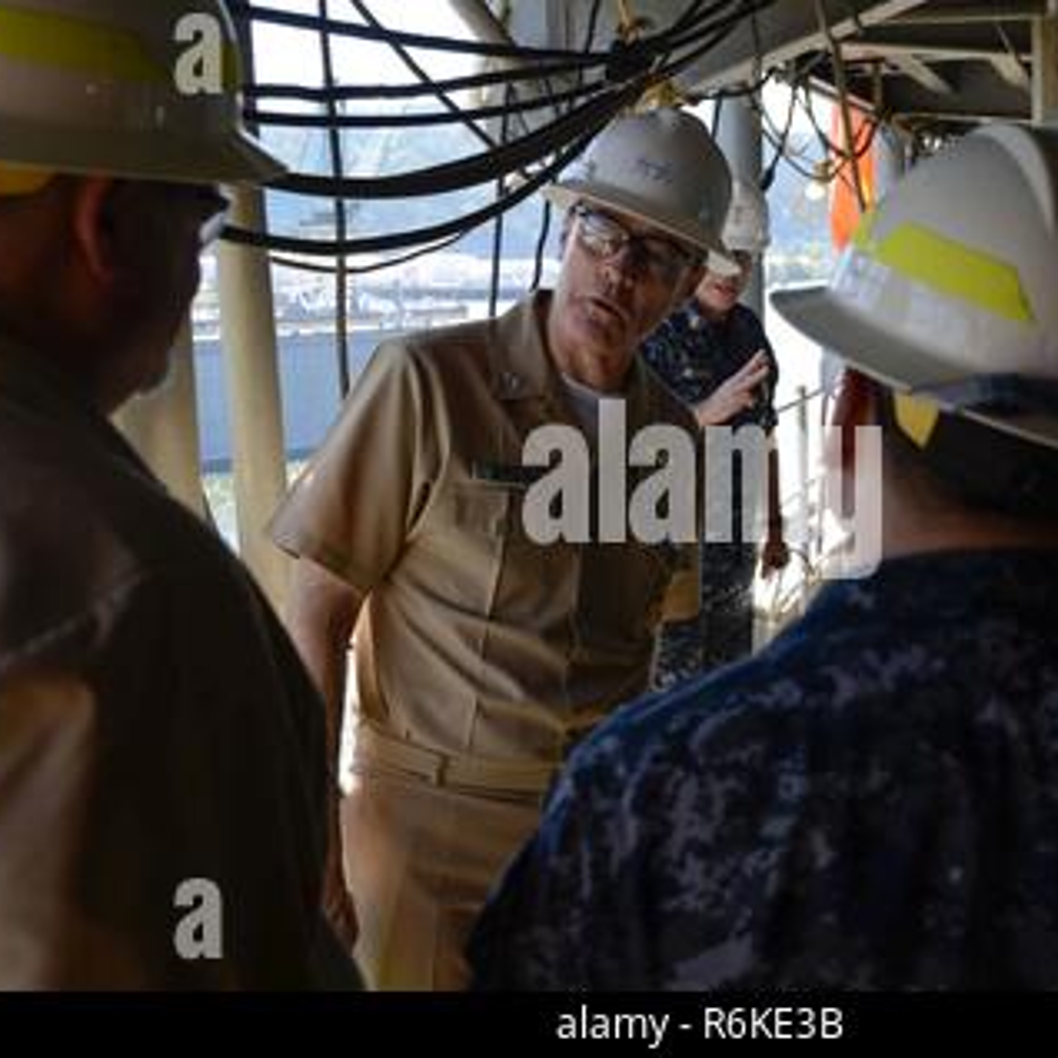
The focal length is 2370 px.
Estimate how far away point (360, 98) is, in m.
2.607
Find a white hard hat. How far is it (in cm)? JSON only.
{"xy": [1026, 301], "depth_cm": 173.4}
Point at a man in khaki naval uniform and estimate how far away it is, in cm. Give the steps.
Location: (474, 557)
Edges: (360, 963), (633, 118)
Size in pixels = sqrt((633 - 360)**2 + (963 - 118)**2) = 888 px
True size ~ 95.2 cm
Depth = focal length * true size / size in pixels = 2370 * 95.2 / 888 = 254.1 cm
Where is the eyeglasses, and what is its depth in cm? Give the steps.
Location: (640, 247)
Edges: (573, 214), (693, 267)
Size in pixels = sqrt((693 - 573)**2 + (267 - 214)**2) = 131 px
True size ~ 14.9 cm
Depth = focal length * true size / size in pixels = 2370 * 14.9 / 131 = 269.6 cm
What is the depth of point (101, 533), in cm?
158.3
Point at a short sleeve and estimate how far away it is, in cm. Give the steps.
Location: (367, 474)
Edges: (331, 570), (414, 354)
Size in pixels = sqrt((414 - 331)**2 + (570 - 354)**2) = 231 px
True size ~ 24.5 cm
Depth = focal length * true size / size in pixels = 2370 * 24.5 / 231 = 251.4 cm
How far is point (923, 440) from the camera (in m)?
1.694
